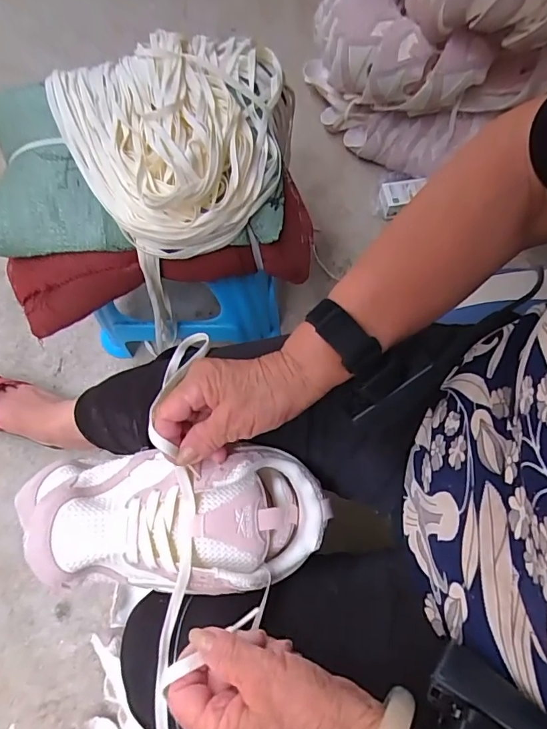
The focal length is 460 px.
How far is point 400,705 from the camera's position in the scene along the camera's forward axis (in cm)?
23.9

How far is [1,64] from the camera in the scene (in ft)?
3.524

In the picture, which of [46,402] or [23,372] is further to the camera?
[23,372]

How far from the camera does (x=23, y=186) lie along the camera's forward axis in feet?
1.615

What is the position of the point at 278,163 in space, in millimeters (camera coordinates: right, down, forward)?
(5, -233, 533)

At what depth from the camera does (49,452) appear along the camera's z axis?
2.366 ft

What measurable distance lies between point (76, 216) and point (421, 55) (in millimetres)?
613

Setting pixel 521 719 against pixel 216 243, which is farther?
pixel 216 243

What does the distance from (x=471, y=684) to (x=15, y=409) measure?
0.657 metres

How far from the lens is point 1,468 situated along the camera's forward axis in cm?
72.2

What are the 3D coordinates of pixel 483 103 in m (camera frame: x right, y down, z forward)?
(0.353, -0.440, 0.778)

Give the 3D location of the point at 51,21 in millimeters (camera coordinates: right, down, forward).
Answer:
(-488, -755, 1003)

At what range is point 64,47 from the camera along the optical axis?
1.030 metres

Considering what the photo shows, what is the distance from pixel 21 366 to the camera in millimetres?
781

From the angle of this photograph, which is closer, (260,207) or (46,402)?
(260,207)

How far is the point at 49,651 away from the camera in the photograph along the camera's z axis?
2.096 feet

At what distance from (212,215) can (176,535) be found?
12.64 inches

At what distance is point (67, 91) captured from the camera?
0.521 m

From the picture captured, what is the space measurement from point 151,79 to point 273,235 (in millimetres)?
221

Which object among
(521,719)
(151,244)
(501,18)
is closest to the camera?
(521,719)

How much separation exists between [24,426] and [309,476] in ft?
1.604

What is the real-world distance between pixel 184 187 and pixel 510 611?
17.18 inches

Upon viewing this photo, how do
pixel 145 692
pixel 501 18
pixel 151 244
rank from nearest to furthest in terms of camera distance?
1. pixel 145 692
2. pixel 151 244
3. pixel 501 18
